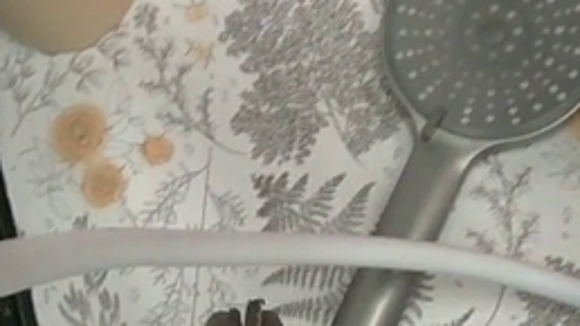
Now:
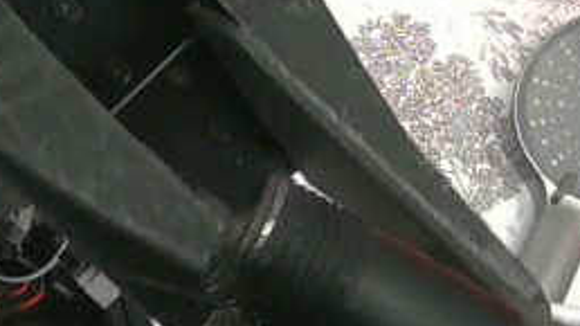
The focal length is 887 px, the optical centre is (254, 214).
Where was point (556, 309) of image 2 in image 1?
[424, 248]
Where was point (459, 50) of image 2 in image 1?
out of view
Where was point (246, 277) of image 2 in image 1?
moved
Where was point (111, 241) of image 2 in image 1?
moved
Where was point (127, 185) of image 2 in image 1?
out of view
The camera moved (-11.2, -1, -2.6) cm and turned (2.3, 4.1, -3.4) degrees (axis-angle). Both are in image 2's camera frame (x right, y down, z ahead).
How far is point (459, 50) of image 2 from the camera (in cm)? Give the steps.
Same point in image 1: out of view, so can't triangulate
Estimated depth ≈ 56.8 cm
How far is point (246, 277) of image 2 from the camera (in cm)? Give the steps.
Same point in image 1: it moved, so can't triangulate
Estimated depth ≈ 11.5 cm
